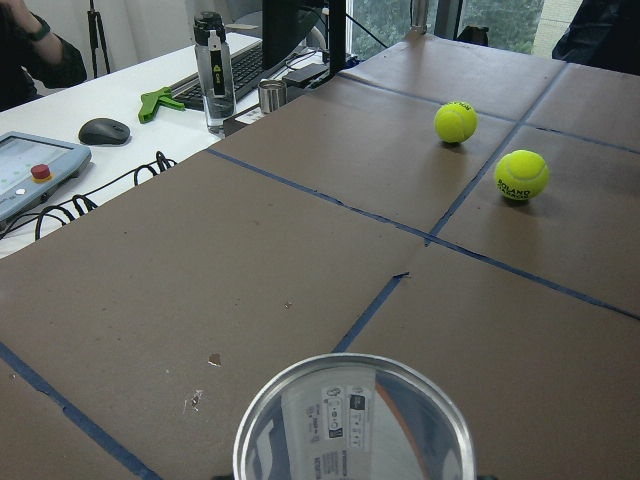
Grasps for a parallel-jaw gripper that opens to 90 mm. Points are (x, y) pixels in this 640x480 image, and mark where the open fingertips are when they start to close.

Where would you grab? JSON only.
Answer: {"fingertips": [[490, 166], [550, 188]]}

